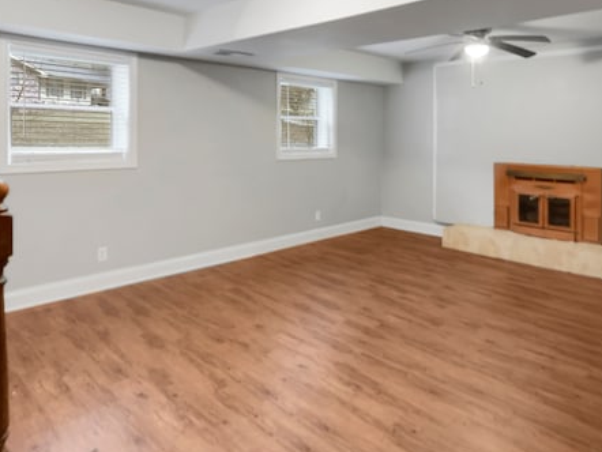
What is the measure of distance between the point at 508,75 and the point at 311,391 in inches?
181

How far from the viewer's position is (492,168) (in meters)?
5.60

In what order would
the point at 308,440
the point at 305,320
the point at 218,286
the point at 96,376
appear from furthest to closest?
1. the point at 218,286
2. the point at 305,320
3. the point at 96,376
4. the point at 308,440

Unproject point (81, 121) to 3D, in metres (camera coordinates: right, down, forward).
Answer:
(-1.98, -0.95, 4.07)

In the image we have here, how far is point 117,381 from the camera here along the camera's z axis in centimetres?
274

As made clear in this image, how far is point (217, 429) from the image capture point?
7.50 ft

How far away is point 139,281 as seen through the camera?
4.52 meters

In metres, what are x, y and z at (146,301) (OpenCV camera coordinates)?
(-1.33, 0.64, 4.02)

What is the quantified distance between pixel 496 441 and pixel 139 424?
171 cm

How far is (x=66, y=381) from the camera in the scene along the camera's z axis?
2.74 meters

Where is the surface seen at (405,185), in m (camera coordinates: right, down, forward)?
(1.57, -0.62, 6.70)

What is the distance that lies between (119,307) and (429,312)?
8.42ft

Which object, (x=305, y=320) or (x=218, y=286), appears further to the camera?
(x=218, y=286)

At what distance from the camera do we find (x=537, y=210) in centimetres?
516

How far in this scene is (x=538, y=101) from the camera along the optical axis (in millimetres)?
5104

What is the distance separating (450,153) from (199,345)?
4340mm

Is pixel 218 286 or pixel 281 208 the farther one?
pixel 281 208

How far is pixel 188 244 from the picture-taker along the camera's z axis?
4.88 metres

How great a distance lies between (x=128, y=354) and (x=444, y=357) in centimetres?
205

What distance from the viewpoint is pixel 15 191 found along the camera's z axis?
3728 millimetres

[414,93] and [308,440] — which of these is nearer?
[308,440]

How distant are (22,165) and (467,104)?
5018 millimetres

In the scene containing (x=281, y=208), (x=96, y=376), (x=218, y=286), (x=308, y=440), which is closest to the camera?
(x=308, y=440)
